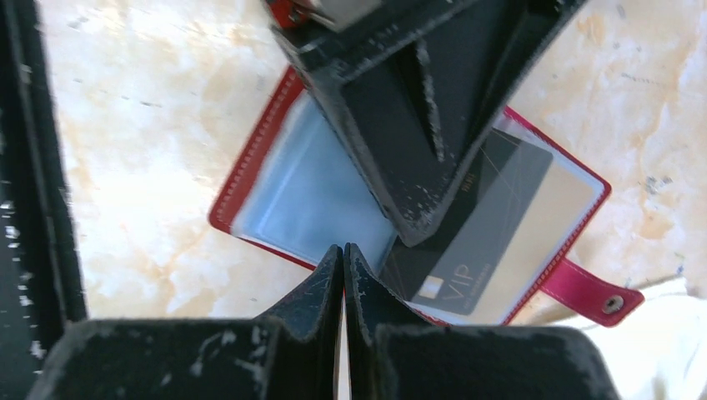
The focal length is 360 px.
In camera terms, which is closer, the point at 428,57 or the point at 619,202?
the point at 428,57

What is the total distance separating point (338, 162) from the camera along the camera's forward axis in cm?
14.4

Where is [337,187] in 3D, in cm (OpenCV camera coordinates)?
(-0.7, -0.6, 14.7)

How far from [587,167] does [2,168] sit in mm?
243

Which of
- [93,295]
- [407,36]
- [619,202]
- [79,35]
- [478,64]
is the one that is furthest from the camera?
[619,202]

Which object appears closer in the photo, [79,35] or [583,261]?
[79,35]

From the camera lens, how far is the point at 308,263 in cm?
15.9

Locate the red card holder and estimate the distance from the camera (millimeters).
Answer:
(309, 195), 145 millimeters

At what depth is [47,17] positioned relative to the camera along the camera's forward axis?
0.119 metres

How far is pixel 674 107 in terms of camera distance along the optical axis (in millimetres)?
170

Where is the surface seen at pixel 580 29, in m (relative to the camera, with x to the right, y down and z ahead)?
(0.096, -0.073, 0.151)

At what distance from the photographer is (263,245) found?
0.506 feet

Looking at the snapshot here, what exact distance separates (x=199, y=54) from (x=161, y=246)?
78 millimetres

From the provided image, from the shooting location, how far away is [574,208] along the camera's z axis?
0.550ft

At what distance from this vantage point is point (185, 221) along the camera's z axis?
148 millimetres

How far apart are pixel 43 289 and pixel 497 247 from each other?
196mm

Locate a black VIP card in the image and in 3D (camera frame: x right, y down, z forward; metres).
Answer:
[492, 232], at (0.063, 0.014, 0.165)

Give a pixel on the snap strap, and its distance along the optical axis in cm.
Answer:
(595, 295), 17.3 cm

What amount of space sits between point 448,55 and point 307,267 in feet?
0.353

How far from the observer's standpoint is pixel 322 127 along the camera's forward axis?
139mm
